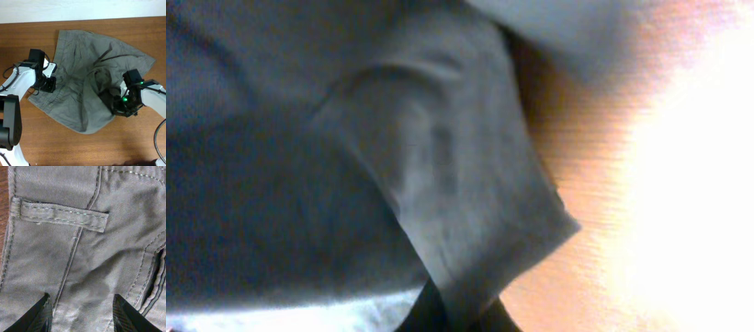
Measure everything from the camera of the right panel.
- the shorts @ (460, 202) lateral offset from jaws (meters): right 0.001
